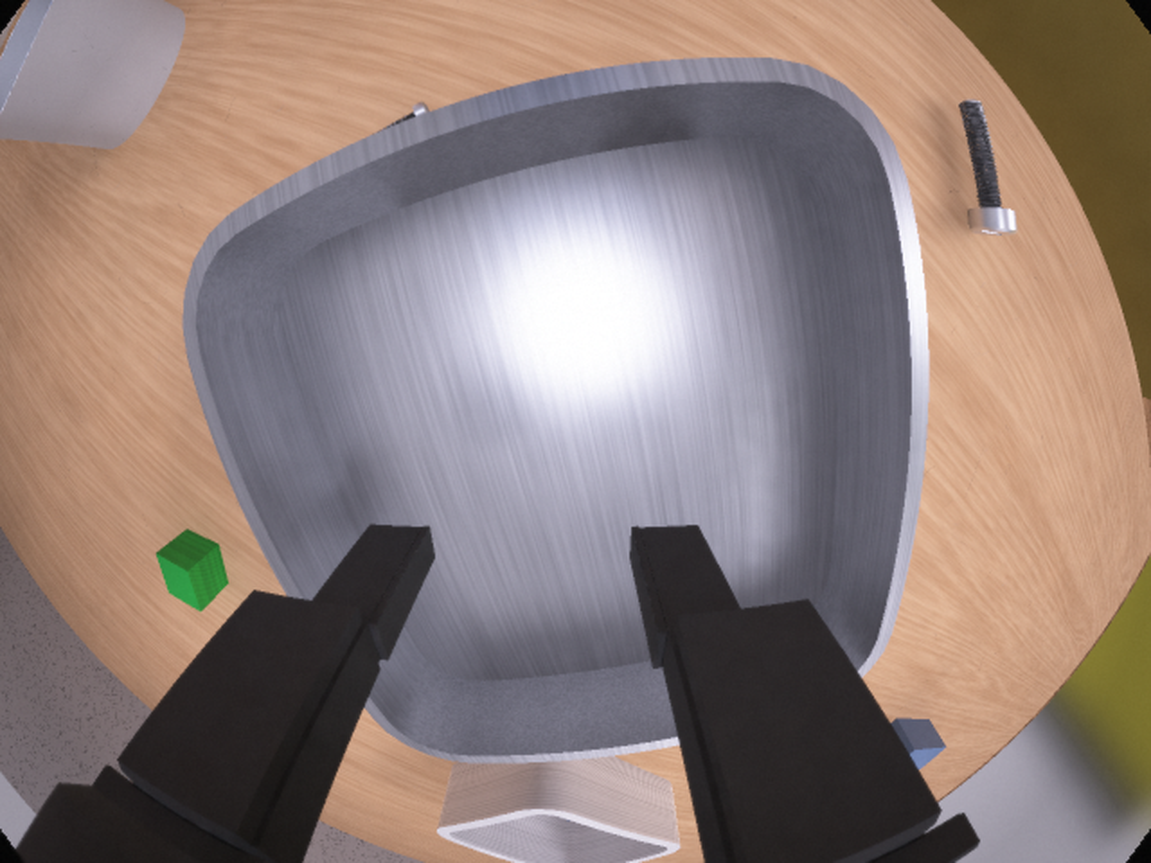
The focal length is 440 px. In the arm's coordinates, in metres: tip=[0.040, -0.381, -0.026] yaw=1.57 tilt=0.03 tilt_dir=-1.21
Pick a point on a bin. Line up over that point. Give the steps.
Bin: at (565, 793)
Where the gripper would land: (546, 462)
Error right in the picture ≈ 0.005 m
Error up in the picture ≈ -0.166 m
Picture right, in the arm's axes = (cos(yaw), sin(yaw)) = (cos(1.57), sin(1.57)) = (0.001, 1.000)
Picture up, in the arm's axes = (-sin(yaw), cos(yaw)) = (-1.000, 0.001)
Move = error right · picture right + error up · picture up = 0.005 · (0.001, 1.000) + (-0.166) · (-1.000, 0.001) = (0.166, 0.005) m
Target = tip + move = (0.040, -0.381) + (0.166, 0.005) = (0.206, -0.376) m
Distance to move = √(0.166² + 0.005²) = 0.166 m
Lined up to begin with (within 0.02 m)? 0.166 ≥ 0.02, so no
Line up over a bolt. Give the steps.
Bolt: at (984, 177)
Where the gripper would land: (546, 462)
Error right in the picture ≈ 0.173 m
Error up in the picture ≈ 0.121 m
Picture right, in the arm's axes = (cos(yaw), sin(yaw)) = (cos(1.57), sin(1.57)) = (0.001, 1.000)
Picture up, in the arm's axes = (-sin(yaw), cos(yaw)) = (-1.000, 0.001)
Move = error right · picture right + error up · picture up = 0.173 · (0.001, 1.000) + 0.121 · (-1.000, 0.001) = (-0.121, 0.173) m
Target = tip + move = (0.040, -0.381) + (-0.121, 0.173) = (-0.081, -0.208) m
Distance to move = √((-0.121)² + 0.173²) = 0.211 m
Lined up to begin with (within 0.02 m)? 0.211 ≥ 0.02, so no
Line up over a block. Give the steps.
Block: at (919, 739)
Where the gripper would land: (546, 462)
Error right in the picture ≈ 0.265 m
Error up in the picture ≈ -0.223 m
Picture right, in the arm's axes = (cos(yaw), sin(yaw)) = (cos(1.57), sin(1.57)) = (0.001, 1.000)
Picture up, in the arm's axes = (-sin(yaw), cos(yaw)) = (-1.000, 0.001)
Move = error right · picture right + error up · picture up = 0.265 · (0.001, 1.000) + (-0.223) · (-1.000, 0.001) = (0.223, 0.265) m
Target = tip + move = (0.040, -0.381) + (0.223, 0.265) = (0.263, -0.116) m
Distance to move = √(0.223² + 0.265²) = 0.346 m
Lined up to begin with (within 0.02 m)? 0.346 ≥ 0.02, so no
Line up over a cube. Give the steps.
Cube: at (193, 569)
Where the gripper would land: (546, 462)
Error right in the picture ≈ -0.176 m
Error up in the picture ≈ -0.053 m
Picture right, in the arm's axes = (cos(yaw), sin(yaw)) = (cos(1.57), sin(1.57)) = (0.001, 1.000)
Picture up, in the arm's axes = (-sin(yaw), cos(yaw)) = (-1.000, 0.001)
Move = error right · picture right + error up · picture up = -0.176 · (0.001, 1.000) + (-0.053) · (-1.000, 0.001) = (0.053, -0.176) m
Target = tip + move = (0.040, -0.381) + (0.053, -0.176) = (0.093, -0.557) m
Distance to move = √(0.053² + (-0.176)²) = 0.184 m
Lined up to begin with (within 0.02 m)? 0.184 ≥ 0.02, so no
